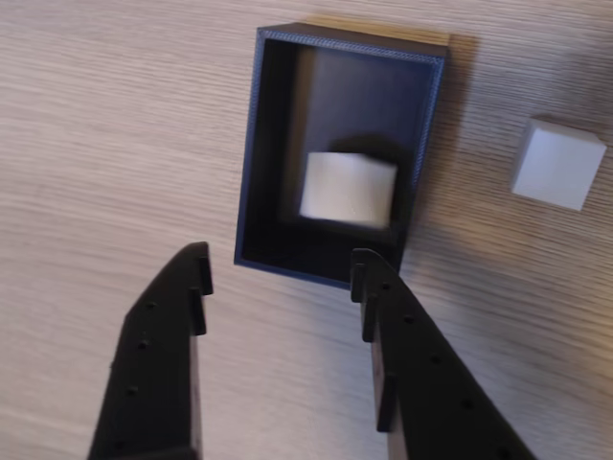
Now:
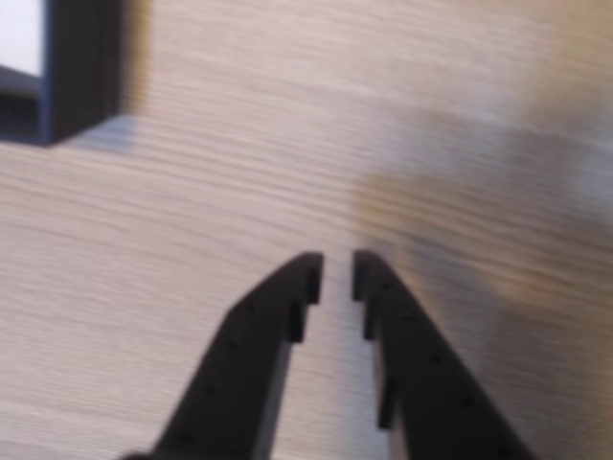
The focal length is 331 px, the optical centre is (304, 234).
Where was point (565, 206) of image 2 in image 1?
out of view
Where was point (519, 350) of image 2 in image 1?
out of view
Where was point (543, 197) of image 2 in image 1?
out of view
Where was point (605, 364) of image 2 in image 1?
out of view
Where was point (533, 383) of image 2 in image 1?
out of view
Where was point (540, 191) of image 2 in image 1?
out of view
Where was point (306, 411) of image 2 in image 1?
out of view
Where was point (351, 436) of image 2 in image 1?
out of view
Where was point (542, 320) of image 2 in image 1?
out of view
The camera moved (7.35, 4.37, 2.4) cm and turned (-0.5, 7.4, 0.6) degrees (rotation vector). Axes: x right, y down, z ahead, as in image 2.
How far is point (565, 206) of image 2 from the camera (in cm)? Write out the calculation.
Same point in image 1: out of view, so can't triangulate
Depth ≈ 16.4 cm
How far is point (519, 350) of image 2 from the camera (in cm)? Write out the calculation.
Same point in image 1: out of view, so can't triangulate
Depth ≈ 17.0 cm
